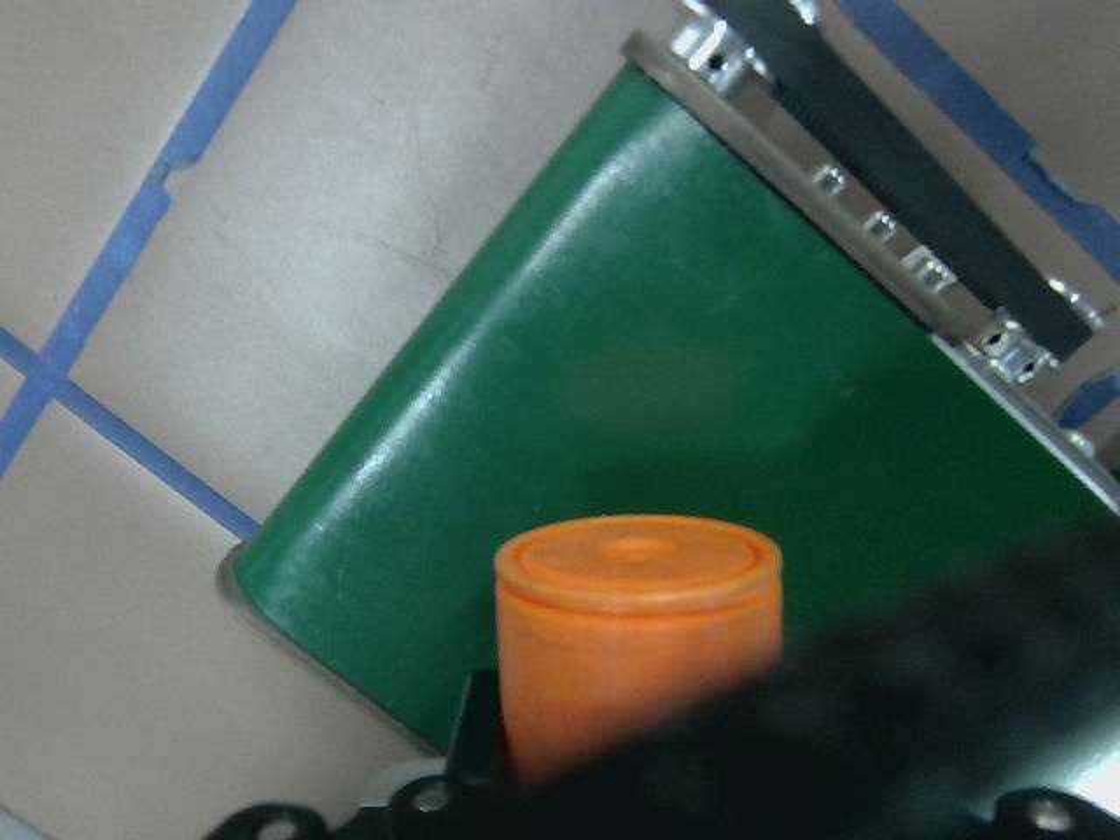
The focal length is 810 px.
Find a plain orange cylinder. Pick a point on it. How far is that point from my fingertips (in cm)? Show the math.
Where the fingertips would meet: at (627, 714), depth ≈ 16.0 cm
Plain orange cylinder: at (636, 616), depth ≈ 12.0 cm
Forward = object depth - fingertip depth = 12.0 - 16.0 = -4.0 cm
Right of the fingertips ≈ -0.2 cm
Down from the fingertips ≈ -2.9 cm
Distance = √(forward² + right² + down²) = √((-4.0)² + (-0.2)² + (-2.9)²) = 4.9 cm
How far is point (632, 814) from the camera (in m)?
0.118
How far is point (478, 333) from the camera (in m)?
0.167
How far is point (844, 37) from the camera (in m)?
0.205
